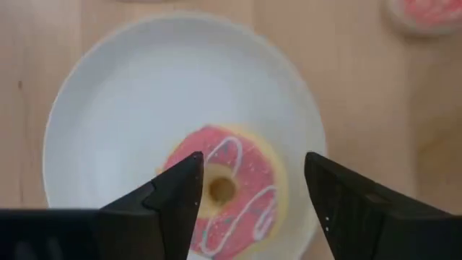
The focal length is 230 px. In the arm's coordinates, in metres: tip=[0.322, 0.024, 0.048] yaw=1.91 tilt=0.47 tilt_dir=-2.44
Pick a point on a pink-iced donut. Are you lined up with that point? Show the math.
Pink-iced donut: at (227, 191)
Going straight down, the gripper lands at: (257, 165)
Offset right in the image ≈ -0.019 m
Offset up in the image ≈ -0.017 m
Image right, in the arm's axes = (cos(yaw), sin(yaw)) = (cos(1.91), sin(1.91)) = (-0.333, 0.943)
Image up, in the arm's axes = (-sin(yaw), cos(yaw)) = (-0.943, -0.333)
Move = offset right * image right + offset up * image up = -0.019 * (-0.333, 0.943) + (-0.017) * (-0.943, -0.333) = (0.022, -0.012) m
Target = tip + move = (0.322, 0.024) + (0.022, -0.012) = (0.344, 0.012) m
Length of the move = sqrt(0.022^2 + (-0.012)^2) = 0.025 m
Lined up (within 0.02 m)? 0.025 >= 0.02, so no
